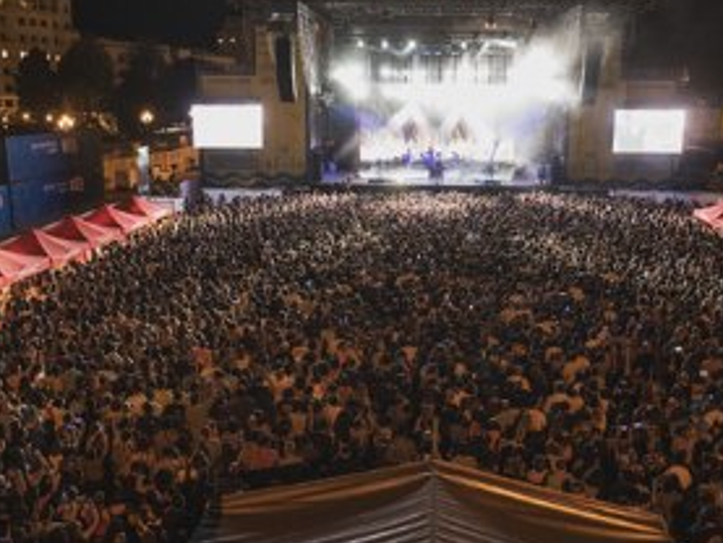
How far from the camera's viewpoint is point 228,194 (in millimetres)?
32395

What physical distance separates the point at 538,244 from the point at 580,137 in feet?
58.1

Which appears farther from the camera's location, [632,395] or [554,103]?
[554,103]

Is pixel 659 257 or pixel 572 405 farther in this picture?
pixel 659 257

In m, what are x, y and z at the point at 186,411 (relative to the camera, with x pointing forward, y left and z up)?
(9.31, 1.93, -1.55)

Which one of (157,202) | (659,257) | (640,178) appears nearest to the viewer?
(659,257)

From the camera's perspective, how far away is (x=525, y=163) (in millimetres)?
37903

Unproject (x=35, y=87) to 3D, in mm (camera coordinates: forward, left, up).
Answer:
(63327, 24861, 14305)

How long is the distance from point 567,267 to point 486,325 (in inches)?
184

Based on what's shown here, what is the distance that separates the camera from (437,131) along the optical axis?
39079 mm

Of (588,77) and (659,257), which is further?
(588,77)

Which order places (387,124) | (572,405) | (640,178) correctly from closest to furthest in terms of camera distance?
(572,405) < (640,178) < (387,124)

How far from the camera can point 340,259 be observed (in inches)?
665

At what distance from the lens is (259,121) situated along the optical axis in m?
34.3

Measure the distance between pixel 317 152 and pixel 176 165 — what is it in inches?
537

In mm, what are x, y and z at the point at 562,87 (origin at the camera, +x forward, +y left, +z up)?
(34497, -9031, 8256)

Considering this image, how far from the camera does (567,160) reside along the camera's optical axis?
112ft

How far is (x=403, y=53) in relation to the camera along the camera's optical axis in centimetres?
3854

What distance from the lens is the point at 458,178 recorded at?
34507 millimetres

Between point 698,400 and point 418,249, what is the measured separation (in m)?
8.88

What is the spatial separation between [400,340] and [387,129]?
96.4ft

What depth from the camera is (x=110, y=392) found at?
32.5 feet

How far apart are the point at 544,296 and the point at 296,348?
4869mm
